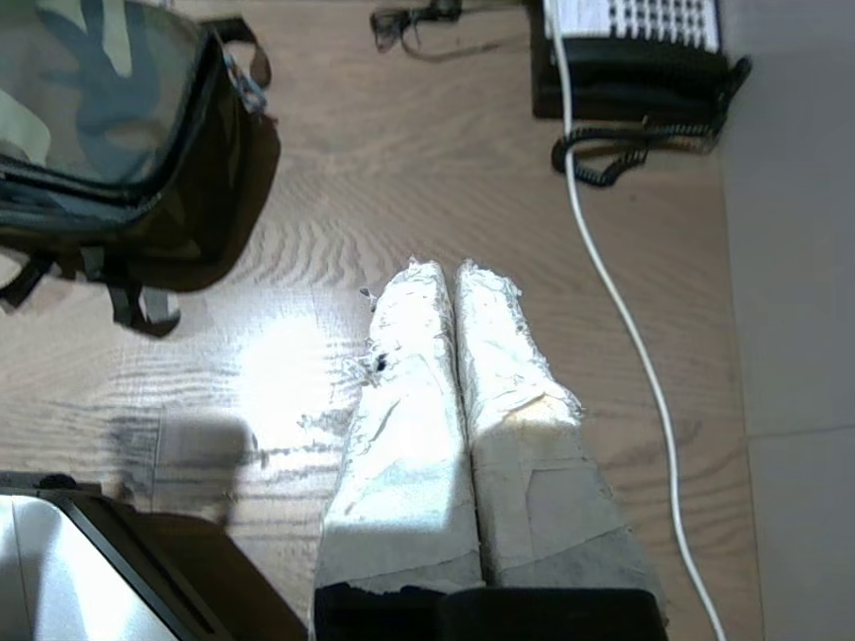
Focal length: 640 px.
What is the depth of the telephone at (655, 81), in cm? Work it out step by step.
Physical size ~ 22.0 cm
Edges: (532, 81), (742, 81)
Size in pixels = 742 - 532 = 210 px
Depth = focal length * physical size / size in pixels = 640 * 22.0 / 210 = 67.0 cm
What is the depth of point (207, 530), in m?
0.637
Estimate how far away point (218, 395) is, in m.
0.666
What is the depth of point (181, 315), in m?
0.685
